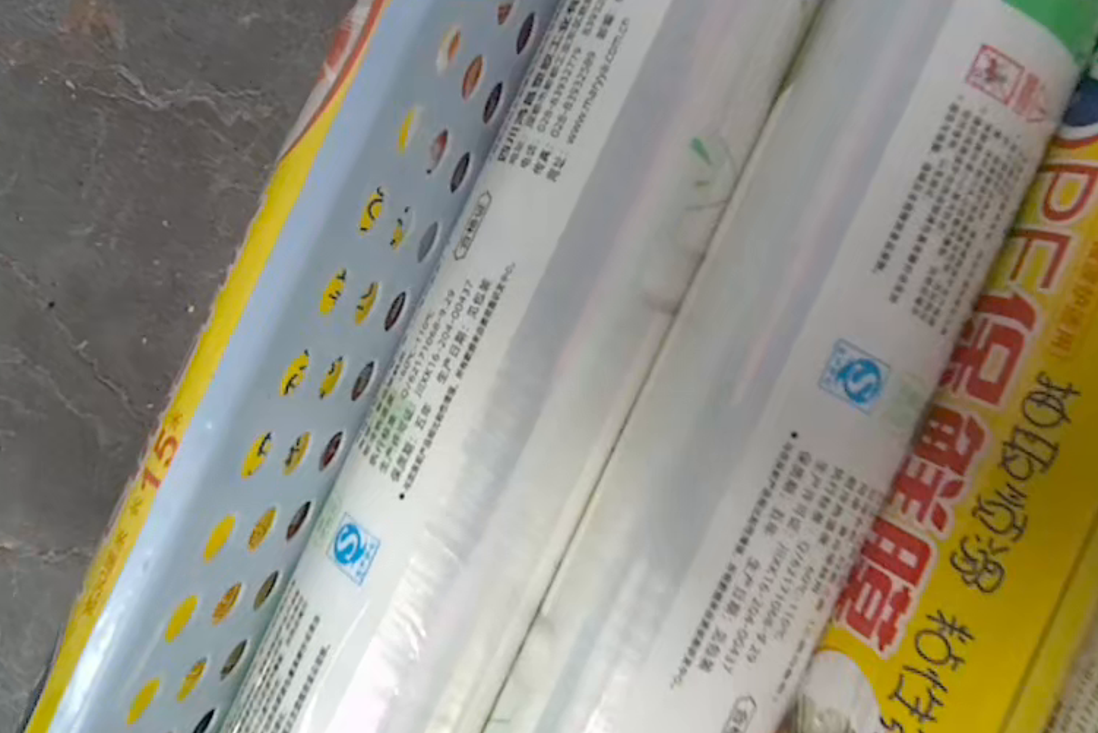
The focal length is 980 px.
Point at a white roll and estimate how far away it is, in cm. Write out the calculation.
Pixel: (914, 119)
Endpoints: (629, 418), (864, 528)
Apparent size = sqrt((864 - 629)^2 + (528 - 418)^2) = 259 px
Real size ≈ 4.5 cm
Depth = focal length * real size / apparent size = 980 * 4.5 / 259 = 17.0 cm
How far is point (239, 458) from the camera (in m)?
0.16
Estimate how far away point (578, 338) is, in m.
0.19
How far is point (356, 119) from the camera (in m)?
0.16
